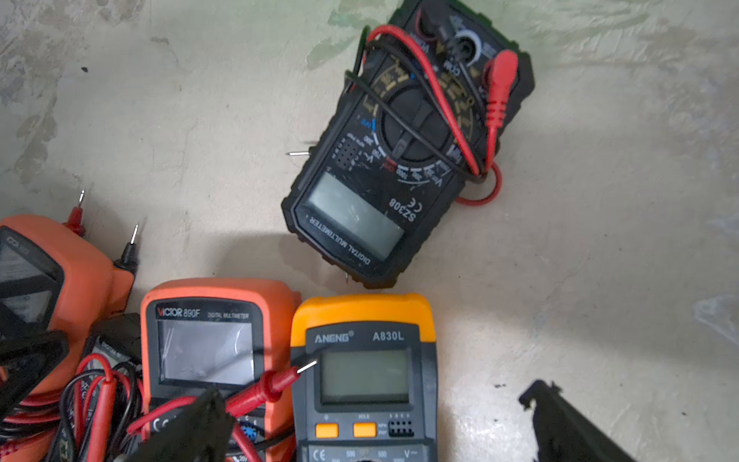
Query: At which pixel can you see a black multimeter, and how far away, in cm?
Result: <408, 144>, 13.7 centimeters
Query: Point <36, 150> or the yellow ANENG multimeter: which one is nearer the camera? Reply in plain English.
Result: Of point <36, 150> and the yellow ANENG multimeter, nearest the camera position is the yellow ANENG multimeter.
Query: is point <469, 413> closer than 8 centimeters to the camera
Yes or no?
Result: no
